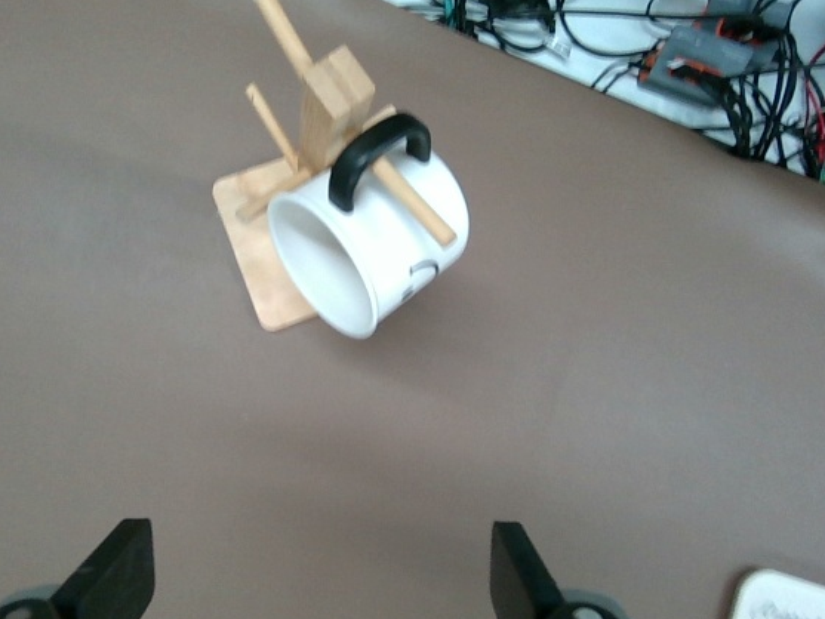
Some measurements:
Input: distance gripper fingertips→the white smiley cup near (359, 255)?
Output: 175 mm
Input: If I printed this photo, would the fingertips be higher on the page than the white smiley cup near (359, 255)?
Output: no
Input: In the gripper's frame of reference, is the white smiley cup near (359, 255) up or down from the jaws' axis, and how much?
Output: up 92 mm
